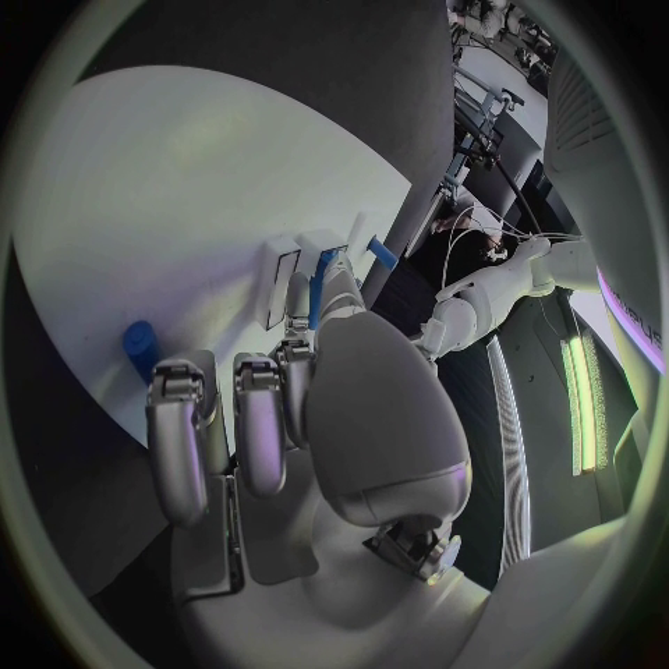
Operator: Which one is deeper in the image, the spot at 250,218 or the spot at 180,208?
Robot: the spot at 250,218
Operator: The spot at 250,218 and the spot at 229,298: distance?
Robot: 4 centimetres
Operator: From this vantage point, how far off is the spot at 339,209?
Robot: 14 centimetres
